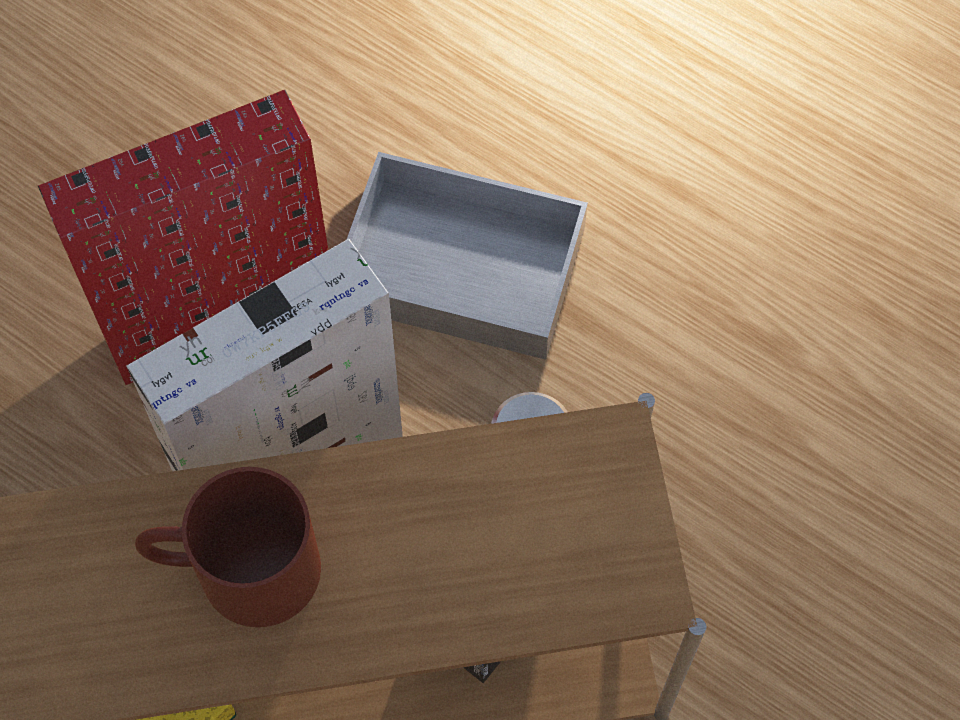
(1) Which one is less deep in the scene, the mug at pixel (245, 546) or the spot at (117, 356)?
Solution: The mug at pixel (245, 546).
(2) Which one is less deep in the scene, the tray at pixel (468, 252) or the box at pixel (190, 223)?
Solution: The box.
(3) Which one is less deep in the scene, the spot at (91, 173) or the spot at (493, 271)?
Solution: The spot at (91, 173).
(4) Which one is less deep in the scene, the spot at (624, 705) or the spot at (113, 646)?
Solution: The spot at (113, 646).
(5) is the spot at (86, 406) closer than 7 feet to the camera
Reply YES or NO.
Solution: YES.
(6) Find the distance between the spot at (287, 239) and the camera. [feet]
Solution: Approx. 4.7 feet.
